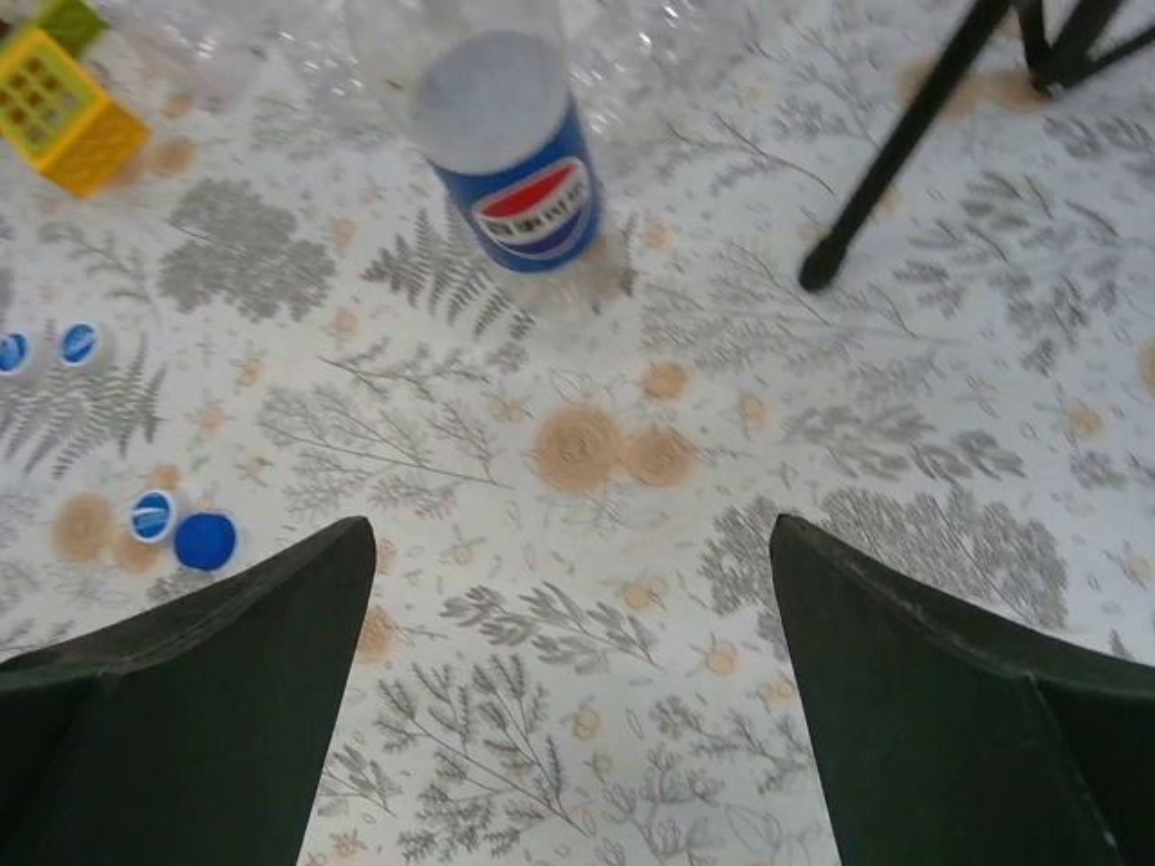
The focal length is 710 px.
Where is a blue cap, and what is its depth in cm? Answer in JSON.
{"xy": [206, 536], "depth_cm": 37.6}
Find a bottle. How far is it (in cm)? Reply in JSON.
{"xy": [471, 73], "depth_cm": 20.8}
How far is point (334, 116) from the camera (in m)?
0.433
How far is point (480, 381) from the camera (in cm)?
37.5
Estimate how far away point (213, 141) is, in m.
0.447
